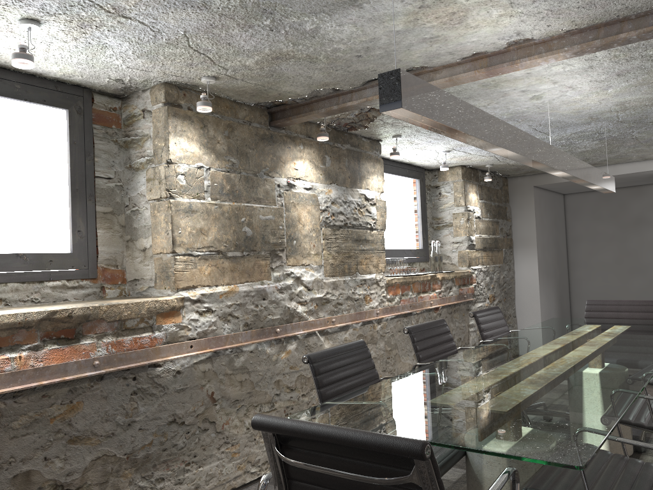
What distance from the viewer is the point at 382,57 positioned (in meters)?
2.63

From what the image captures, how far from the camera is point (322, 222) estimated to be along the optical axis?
380 centimetres

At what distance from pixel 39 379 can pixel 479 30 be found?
2.27 metres

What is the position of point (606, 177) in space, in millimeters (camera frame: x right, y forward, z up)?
(1909, 3861, 464)

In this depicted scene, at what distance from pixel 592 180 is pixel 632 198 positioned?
14.5 feet

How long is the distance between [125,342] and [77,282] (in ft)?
1.56

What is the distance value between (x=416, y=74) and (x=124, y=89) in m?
1.53

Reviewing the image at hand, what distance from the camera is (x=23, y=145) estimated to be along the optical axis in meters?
2.63

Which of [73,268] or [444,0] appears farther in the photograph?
[73,268]

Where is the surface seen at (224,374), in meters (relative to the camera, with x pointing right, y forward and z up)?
(-0.55, 3.01, -0.69)

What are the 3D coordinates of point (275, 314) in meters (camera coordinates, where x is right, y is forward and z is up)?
(-0.30, 3.36, -0.41)

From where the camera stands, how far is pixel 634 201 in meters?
7.27

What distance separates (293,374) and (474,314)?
4.20ft

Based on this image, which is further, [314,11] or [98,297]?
[98,297]

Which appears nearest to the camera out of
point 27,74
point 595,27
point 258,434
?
point 595,27

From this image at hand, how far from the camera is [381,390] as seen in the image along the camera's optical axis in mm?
2158

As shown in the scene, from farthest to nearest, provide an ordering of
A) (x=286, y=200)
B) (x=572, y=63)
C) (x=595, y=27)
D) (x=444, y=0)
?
(x=286, y=200), (x=572, y=63), (x=595, y=27), (x=444, y=0)

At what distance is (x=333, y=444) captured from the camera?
1258 mm

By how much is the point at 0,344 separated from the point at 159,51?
1350mm

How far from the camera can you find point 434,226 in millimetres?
5963

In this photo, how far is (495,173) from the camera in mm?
6504

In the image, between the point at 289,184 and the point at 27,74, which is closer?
the point at 27,74

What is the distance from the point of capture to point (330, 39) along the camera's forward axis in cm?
239
